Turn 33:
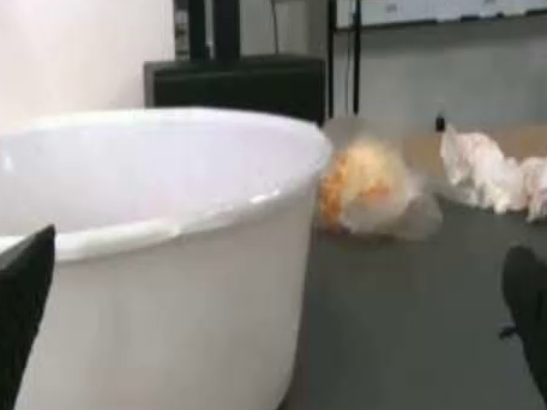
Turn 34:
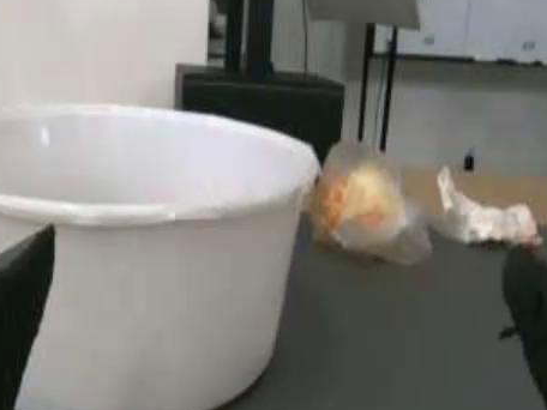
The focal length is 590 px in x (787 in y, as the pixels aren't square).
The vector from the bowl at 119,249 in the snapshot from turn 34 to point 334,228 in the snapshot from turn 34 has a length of 297 mm.
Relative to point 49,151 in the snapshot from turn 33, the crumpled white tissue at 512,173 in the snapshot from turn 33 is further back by 163 mm.
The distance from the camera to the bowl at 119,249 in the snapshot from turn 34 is 233 mm.
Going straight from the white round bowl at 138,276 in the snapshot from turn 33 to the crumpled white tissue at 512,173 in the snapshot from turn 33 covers 423 mm.
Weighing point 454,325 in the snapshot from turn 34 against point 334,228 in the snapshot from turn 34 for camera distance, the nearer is point 454,325 in the snapshot from turn 34.
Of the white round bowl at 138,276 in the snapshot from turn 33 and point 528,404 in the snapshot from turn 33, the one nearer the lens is the white round bowl at 138,276 in the snapshot from turn 33.
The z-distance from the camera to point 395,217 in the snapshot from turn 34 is 501 mm.
